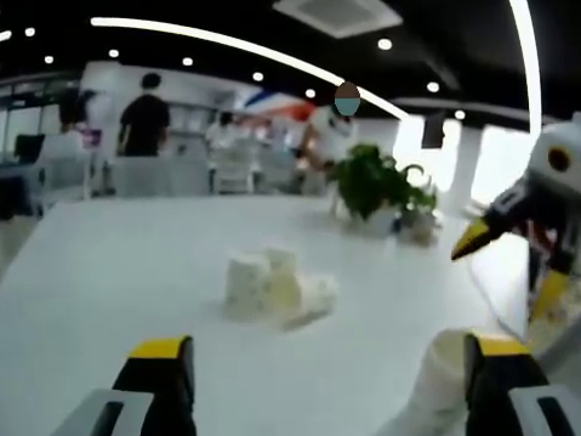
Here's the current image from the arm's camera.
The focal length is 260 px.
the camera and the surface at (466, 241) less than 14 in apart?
Yes.
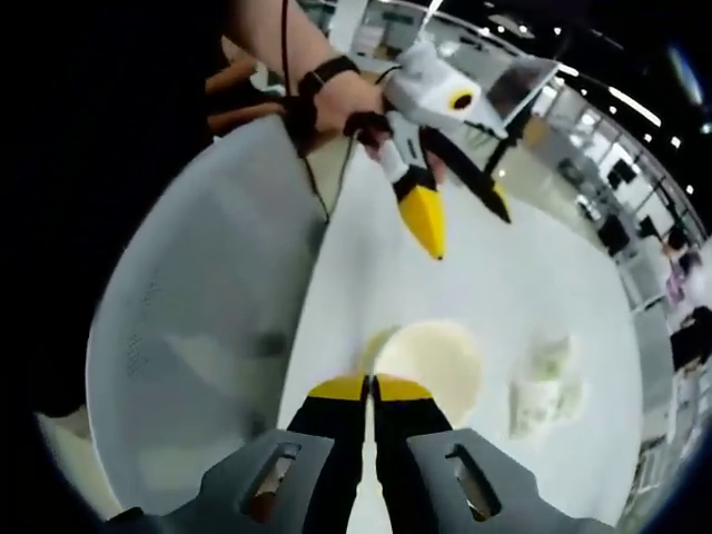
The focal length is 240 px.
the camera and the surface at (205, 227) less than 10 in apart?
Yes.
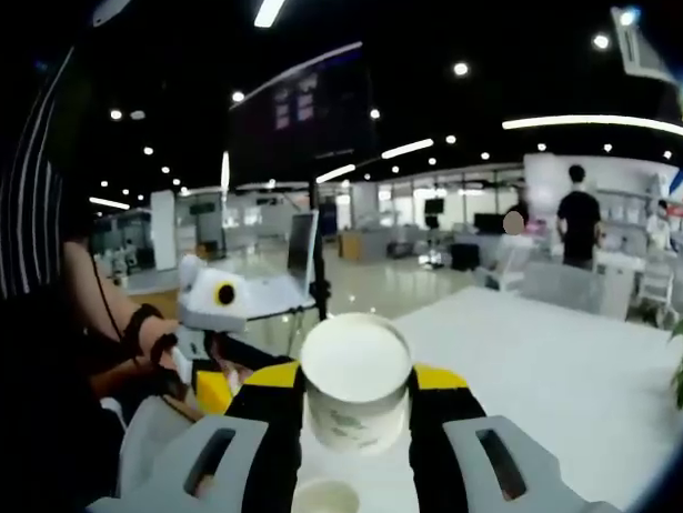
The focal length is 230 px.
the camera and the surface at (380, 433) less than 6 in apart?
Yes.
